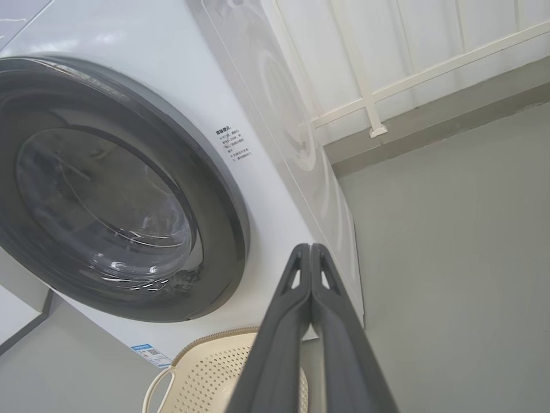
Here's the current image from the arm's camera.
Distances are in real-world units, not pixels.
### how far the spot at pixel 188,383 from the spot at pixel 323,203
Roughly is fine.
19 in.

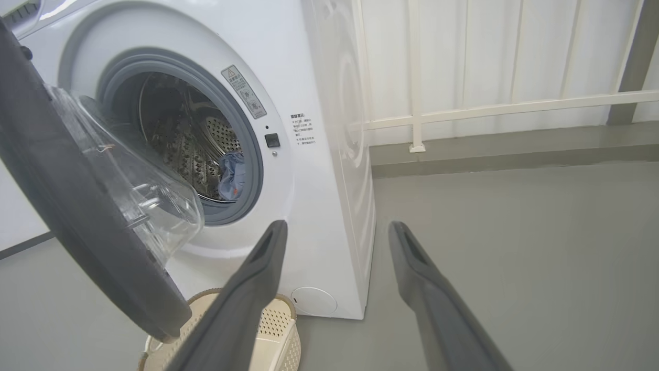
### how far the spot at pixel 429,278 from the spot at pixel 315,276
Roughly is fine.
19 in.

